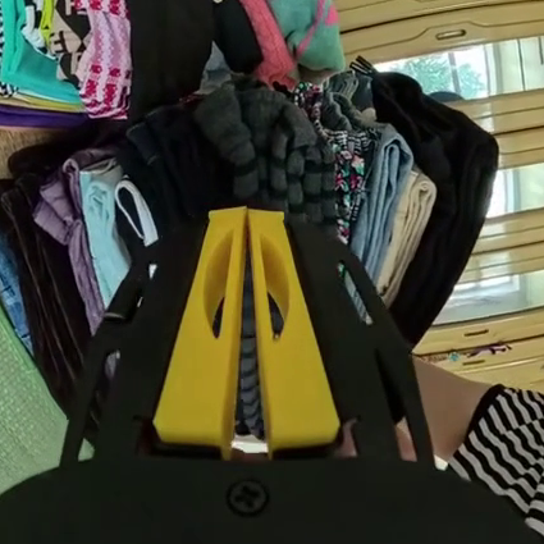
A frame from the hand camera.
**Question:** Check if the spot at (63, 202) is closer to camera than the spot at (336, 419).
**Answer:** No.

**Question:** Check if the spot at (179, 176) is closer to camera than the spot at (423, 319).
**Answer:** Yes.

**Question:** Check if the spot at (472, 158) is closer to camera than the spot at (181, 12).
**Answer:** Yes.

